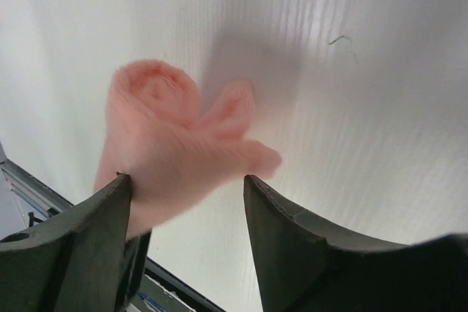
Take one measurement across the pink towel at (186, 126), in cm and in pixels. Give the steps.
Physical size ≈ 10.5 cm
Endpoints: (100, 164), (252, 98)
Size in pixels = √((252 - 100)² + (164 - 98)²) = 166 px
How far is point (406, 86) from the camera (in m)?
0.14
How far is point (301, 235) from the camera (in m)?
0.08
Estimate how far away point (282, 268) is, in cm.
9.1
